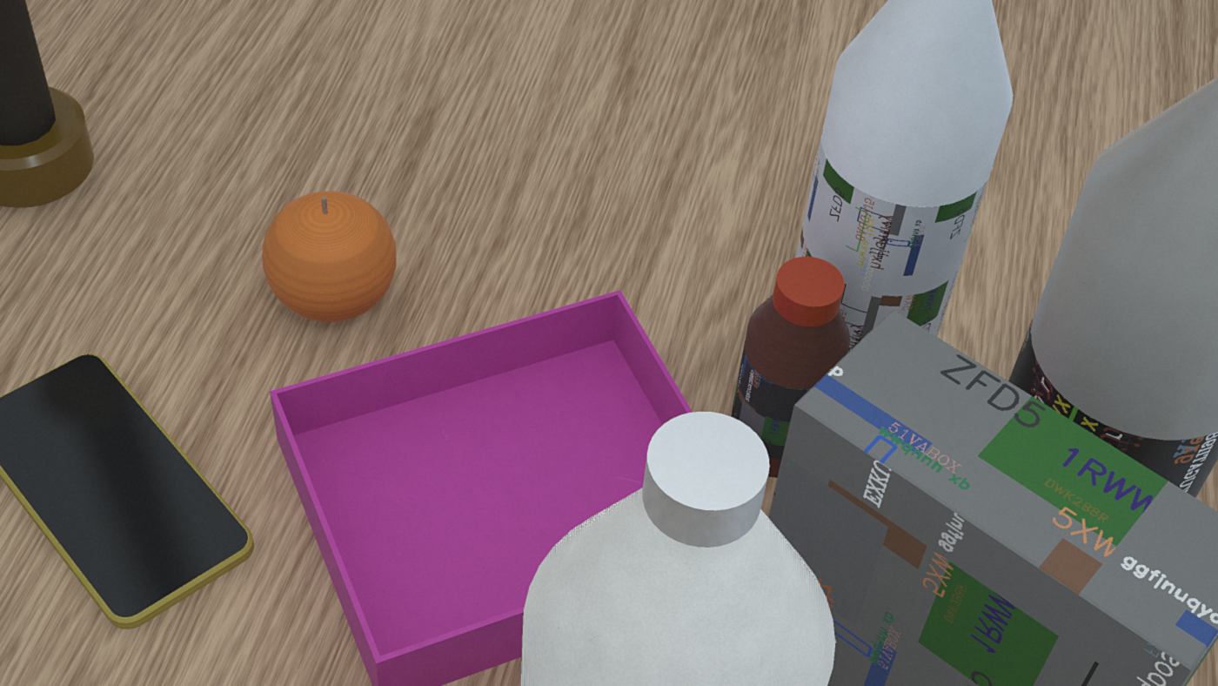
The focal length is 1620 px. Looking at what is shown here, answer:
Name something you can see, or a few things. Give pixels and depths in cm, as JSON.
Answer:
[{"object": "tray", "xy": [469, 475], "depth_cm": 76.9}, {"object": "phone", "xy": [115, 492], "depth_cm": 74.5}]

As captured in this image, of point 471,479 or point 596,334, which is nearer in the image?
point 471,479

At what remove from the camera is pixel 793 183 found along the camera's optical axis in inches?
36.13

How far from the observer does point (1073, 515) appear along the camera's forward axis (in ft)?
1.710

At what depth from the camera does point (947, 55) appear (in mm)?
650

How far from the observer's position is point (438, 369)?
78.8cm

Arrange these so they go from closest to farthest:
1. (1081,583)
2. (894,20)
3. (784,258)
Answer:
1. (1081,583)
2. (894,20)
3. (784,258)

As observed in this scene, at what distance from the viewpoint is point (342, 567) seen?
27.25 inches

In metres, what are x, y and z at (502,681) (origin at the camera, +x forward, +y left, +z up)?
(0.703, 0.046, -0.146)

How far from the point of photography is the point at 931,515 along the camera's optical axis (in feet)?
1.738

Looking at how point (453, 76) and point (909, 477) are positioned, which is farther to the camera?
point (453, 76)

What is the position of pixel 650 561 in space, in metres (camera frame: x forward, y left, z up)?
(0.410, -0.010, -0.055)

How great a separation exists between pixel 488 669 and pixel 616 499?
0.106m

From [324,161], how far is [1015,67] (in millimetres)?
423

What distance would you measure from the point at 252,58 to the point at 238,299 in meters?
0.192

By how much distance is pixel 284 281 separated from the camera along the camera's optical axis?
0.794 m

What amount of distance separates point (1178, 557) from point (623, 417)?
334 millimetres

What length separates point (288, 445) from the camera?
742 mm
